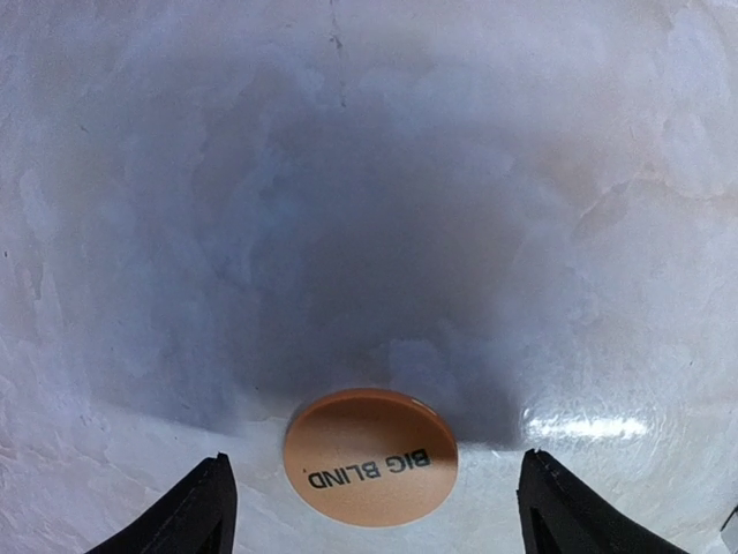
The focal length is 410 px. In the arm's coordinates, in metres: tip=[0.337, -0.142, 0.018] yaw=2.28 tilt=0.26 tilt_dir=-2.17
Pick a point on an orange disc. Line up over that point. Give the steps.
Orange disc: pixel (370, 455)
Spot straight below the gripper: (377, 459)
Offset right in the image ≈ -0.002 m
Offset up in the image ≈ 0.001 m
Image right, in the arm's axes = (cos(yaw), sin(yaw)) = (cos(2.28), sin(2.28)) = (-0.651, 0.759)
Image up, in the arm's axes = (-sin(yaw), cos(yaw)) = (-0.759, -0.651)
Move = offset right · image right + offset up · image up = -0.002 · (-0.651, 0.759) + 0.001 · (-0.759, -0.651) = (0.001, -0.002) m
Target = tip + move = (0.337, -0.142) + (0.001, -0.002) = (0.338, -0.144) m
Distance to move = √(0.001² + (-0.002)²) = 0.002 m
Lined up to begin with (within 0.02 m)? 0.002 < 0.02, so yes
